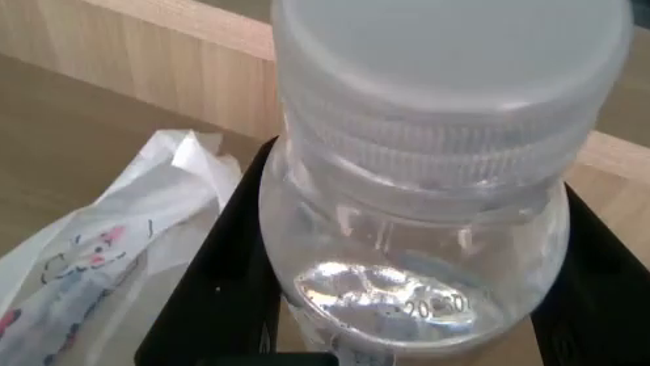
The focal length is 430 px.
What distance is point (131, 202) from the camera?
37.0 cm

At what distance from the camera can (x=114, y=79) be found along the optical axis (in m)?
0.559

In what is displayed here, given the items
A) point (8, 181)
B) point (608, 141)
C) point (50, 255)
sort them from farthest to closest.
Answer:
point (8, 181) → point (50, 255) → point (608, 141)

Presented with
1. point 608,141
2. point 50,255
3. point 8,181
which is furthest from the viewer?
point 8,181

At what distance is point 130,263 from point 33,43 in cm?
34.5

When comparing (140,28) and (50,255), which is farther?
(140,28)

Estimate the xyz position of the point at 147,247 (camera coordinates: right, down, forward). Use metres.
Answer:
(-0.171, 0.062, 0.428)

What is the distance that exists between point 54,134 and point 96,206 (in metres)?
0.205

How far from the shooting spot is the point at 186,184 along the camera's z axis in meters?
0.380

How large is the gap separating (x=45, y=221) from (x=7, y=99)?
195mm

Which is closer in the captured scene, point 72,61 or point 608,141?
point 608,141

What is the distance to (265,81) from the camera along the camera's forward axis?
0.493m

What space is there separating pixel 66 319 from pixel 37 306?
32mm

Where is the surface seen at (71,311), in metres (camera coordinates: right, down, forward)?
(-0.213, 0.108, 0.378)

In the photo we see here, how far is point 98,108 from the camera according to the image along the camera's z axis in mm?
543

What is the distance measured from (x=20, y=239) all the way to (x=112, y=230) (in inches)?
3.99

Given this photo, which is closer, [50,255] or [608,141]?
[608,141]

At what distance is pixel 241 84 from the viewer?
0.506 metres

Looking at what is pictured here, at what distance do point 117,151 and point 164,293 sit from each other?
19.1cm

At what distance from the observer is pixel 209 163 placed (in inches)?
13.93

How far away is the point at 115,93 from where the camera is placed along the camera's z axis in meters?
0.569

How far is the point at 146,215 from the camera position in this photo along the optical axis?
15.82 inches

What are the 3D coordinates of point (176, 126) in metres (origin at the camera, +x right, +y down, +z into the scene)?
(-0.184, -0.071, 0.546)
